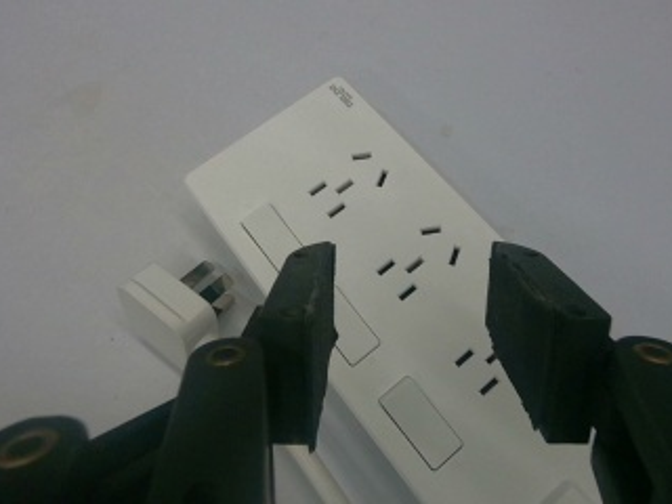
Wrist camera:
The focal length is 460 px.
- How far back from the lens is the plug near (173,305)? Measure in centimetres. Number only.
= 16.9
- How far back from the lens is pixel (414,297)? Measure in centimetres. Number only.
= 17.0
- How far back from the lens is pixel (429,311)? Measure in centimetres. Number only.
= 16.7
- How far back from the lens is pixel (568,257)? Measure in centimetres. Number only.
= 19.4
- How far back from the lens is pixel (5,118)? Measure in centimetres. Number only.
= 24.9
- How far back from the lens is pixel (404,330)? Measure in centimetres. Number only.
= 16.6
